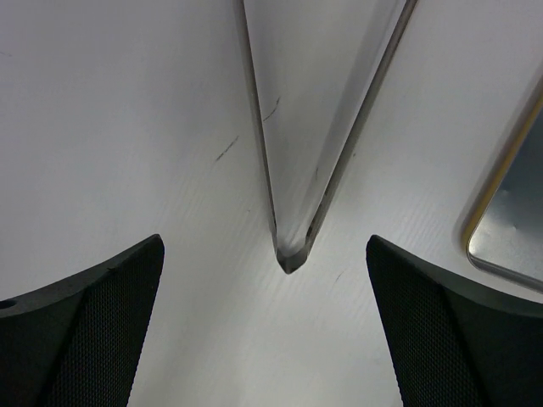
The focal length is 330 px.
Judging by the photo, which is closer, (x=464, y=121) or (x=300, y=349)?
(x=464, y=121)

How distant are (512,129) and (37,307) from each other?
26.4 cm

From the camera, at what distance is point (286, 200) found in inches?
9.43

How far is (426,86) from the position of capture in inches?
8.40

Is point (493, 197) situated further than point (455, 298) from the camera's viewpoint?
Yes

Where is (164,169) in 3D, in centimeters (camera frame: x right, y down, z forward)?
(-7.8, -2.6, 23.9)

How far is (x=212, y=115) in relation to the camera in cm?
22.7

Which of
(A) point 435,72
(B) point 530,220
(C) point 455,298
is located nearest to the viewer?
(C) point 455,298

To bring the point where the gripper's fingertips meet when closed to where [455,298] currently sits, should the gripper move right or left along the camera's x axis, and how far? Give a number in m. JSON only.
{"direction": "right", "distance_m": 0.049}

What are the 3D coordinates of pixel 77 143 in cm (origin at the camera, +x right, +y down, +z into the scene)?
(-14.1, -4.5, 23.9)

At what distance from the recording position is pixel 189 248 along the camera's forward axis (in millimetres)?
255

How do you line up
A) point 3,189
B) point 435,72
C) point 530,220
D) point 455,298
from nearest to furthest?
1. point 455,298
2. point 435,72
3. point 530,220
4. point 3,189

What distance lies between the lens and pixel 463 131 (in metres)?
0.219

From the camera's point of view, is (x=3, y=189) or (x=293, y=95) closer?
(x=293, y=95)

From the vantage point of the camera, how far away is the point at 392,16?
0.204 m

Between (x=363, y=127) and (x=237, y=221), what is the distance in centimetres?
11.0

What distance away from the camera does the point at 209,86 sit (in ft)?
0.728

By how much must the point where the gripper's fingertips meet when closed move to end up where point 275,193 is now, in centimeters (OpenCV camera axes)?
(0.5, -2.7, 8.9)

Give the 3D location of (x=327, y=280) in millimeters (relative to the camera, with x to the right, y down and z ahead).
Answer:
(42, 57, 254)

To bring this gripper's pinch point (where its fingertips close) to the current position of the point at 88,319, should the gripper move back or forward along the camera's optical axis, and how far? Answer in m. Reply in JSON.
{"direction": "back", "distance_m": 0.062}

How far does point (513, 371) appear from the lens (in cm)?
6.3

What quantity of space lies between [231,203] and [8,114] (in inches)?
6.77

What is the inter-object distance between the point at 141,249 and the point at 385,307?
0.317 ft

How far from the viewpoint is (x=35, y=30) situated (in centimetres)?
22.1

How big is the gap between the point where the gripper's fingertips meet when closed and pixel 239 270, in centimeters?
11.4

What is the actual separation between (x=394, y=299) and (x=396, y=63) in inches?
6.22
